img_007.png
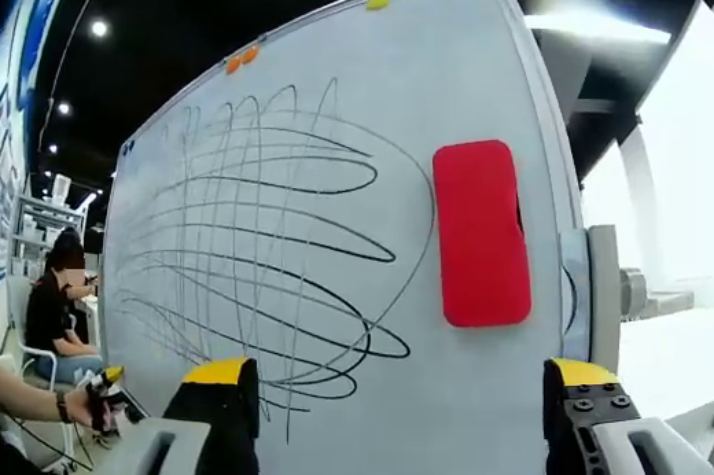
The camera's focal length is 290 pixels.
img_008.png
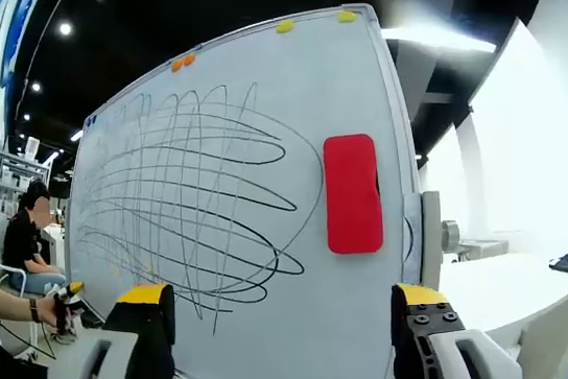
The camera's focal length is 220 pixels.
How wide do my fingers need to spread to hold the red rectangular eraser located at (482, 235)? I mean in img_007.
I'd put it at 5.0 centimetres.

